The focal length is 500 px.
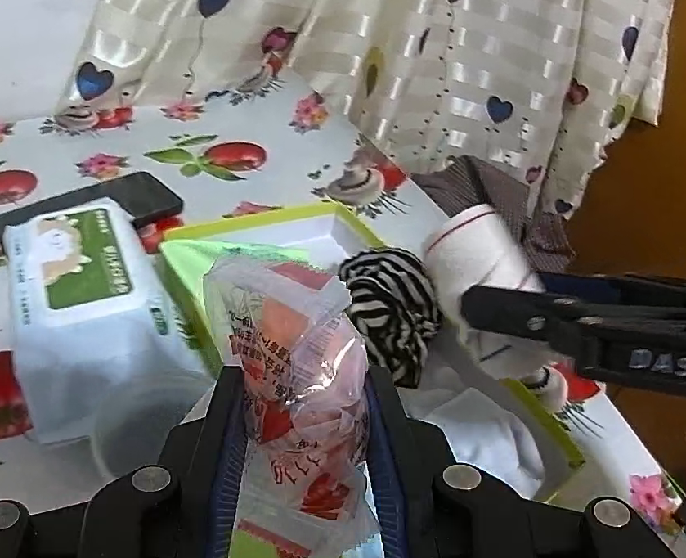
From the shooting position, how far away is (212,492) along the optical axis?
0.078 metres

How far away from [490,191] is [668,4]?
532 mm

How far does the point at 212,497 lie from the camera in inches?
3.03

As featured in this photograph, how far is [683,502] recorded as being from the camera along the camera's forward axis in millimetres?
274

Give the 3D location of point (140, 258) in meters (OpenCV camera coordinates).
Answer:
(-0.116, -0.011, 0.273)

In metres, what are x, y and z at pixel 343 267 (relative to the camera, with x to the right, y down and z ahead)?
(0.001, -0.008, 0.353)

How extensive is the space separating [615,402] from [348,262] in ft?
3.085

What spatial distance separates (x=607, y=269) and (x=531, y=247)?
435mm

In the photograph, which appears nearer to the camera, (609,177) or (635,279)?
(635,279)

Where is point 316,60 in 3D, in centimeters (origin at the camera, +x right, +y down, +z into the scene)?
(-3.3, -29.2, 63.1)

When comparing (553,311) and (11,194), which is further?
(11,194)

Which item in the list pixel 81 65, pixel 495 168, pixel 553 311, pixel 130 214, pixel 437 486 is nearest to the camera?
pixel 437 486

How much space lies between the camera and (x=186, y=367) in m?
0.246

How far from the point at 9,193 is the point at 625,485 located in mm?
562

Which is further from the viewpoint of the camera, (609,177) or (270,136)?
(609,177)

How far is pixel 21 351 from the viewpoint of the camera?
21.1 cm

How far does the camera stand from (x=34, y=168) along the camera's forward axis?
0.434 m

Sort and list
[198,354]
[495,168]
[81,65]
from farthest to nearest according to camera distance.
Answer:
1. [495,168]
2. [81,65]
3. [198,354]

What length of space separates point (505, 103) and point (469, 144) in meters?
0.101

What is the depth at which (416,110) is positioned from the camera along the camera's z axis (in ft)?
2.593

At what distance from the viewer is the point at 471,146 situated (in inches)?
33.77

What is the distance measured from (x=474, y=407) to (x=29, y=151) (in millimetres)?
498

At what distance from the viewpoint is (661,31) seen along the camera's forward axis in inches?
27.98
